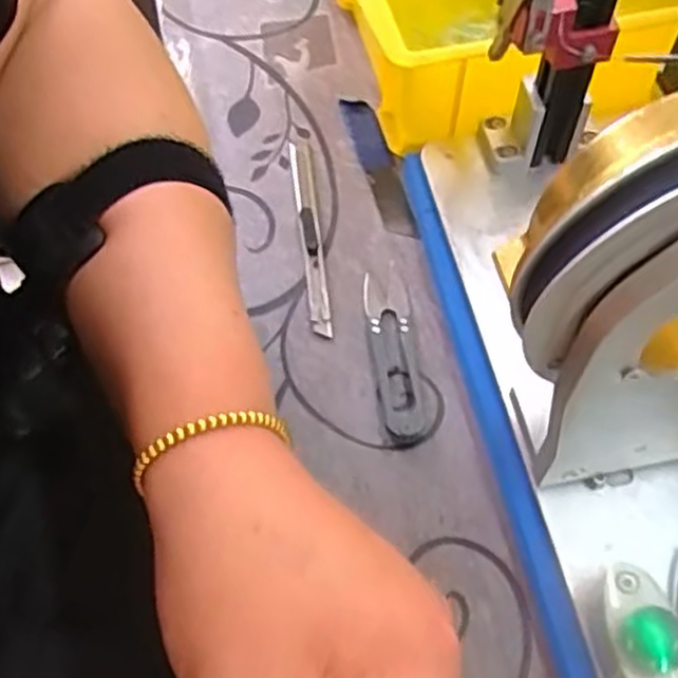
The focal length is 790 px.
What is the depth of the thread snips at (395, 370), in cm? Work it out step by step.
Edges: (369, 272), (397, 446)
True size parallel to the image plane ≈ 8.9 cm
Size in the image = √((397 - 369)² + (446 - 272)²) = 176 px
Depth = focal length · true size / size in the image = 790 · 8.9 / 176 = 39.9 cm
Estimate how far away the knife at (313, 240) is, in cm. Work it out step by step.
Edges: (298, 141), (323, 337)
True size parallel to the image plane ≈ 11.0 cm
Size in the image = √((323 - 298)² + (337 - 141)²) = 198 px
Depth = focal length · true size / size in the image = 790 · 11.0 / 198 = 43.9 cm
